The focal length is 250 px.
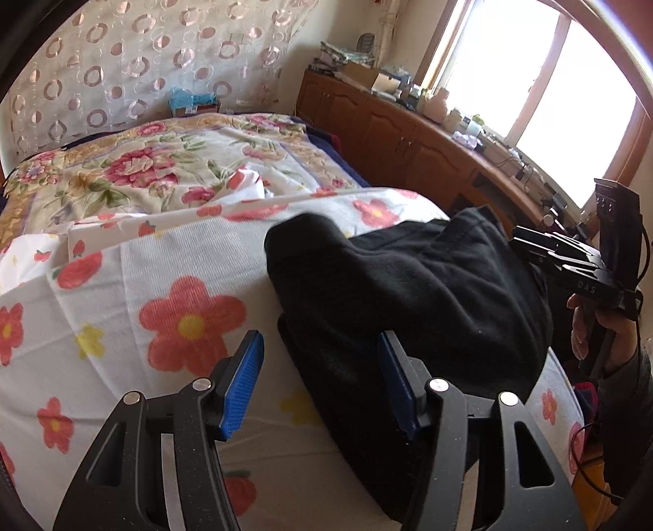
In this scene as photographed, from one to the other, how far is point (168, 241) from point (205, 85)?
171.7 cm

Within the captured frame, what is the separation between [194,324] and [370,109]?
4.956 ft

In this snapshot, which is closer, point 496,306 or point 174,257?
point 496,306

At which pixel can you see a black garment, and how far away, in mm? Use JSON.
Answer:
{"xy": [408, 286], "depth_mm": 128}

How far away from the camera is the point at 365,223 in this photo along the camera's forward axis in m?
0.243

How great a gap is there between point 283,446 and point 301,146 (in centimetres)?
101.3

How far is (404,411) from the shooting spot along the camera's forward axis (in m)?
0.072

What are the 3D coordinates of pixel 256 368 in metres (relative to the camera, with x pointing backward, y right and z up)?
(-0.103, -0.028, -0.041)

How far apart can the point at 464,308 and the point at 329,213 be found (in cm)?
15.2

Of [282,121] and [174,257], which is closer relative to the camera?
[174,257]

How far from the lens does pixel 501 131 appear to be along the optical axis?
100.0 centimetres

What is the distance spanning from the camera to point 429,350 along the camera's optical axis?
0.403 feet

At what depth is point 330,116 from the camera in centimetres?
146.2

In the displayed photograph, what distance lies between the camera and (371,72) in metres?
1.125

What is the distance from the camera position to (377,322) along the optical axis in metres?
0.122

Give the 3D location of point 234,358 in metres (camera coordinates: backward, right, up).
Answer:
(-0.093, -0.034, -0.033)

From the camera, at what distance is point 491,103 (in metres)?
0.966

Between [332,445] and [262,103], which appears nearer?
[332,445]
